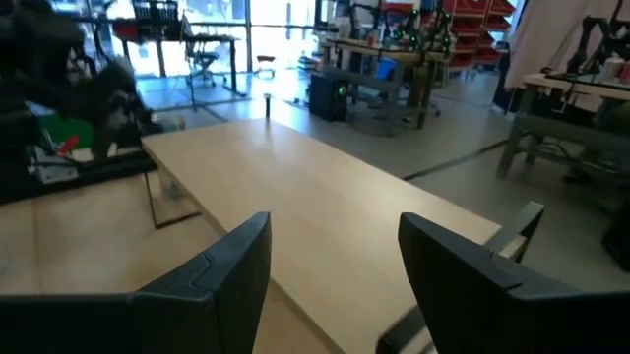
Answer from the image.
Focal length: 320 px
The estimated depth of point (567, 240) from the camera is one hundred eighty-nine centimetres.
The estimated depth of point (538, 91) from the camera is two hundred thirty-two centimetres.
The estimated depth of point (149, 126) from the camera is forty-eight centimetres.
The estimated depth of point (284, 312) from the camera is thirty-six centimetres.
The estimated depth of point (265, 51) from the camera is four hundred sixty-four centimetres.
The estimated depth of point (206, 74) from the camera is four hundred forty-seven centimetres.
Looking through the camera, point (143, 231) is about forty-seven centimetres away.
